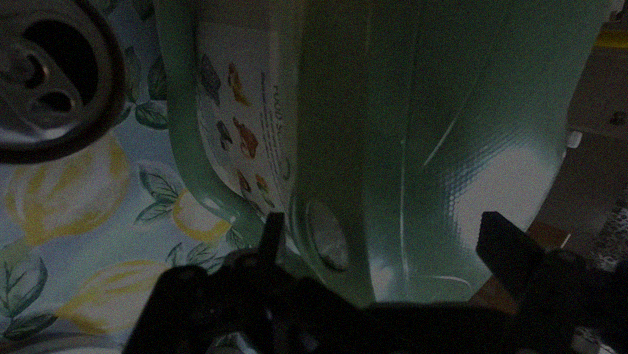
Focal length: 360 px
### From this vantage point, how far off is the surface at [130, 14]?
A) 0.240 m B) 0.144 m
A

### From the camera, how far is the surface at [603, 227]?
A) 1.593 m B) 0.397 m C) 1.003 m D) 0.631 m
A

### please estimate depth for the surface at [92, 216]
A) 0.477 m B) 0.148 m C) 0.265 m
C

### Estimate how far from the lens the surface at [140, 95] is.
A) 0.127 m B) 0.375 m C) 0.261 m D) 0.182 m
C

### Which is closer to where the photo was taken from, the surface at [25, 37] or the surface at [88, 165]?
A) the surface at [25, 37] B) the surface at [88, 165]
A

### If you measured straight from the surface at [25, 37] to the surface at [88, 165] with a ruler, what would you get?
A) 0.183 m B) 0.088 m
A

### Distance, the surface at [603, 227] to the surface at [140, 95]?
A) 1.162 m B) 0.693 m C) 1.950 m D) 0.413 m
C

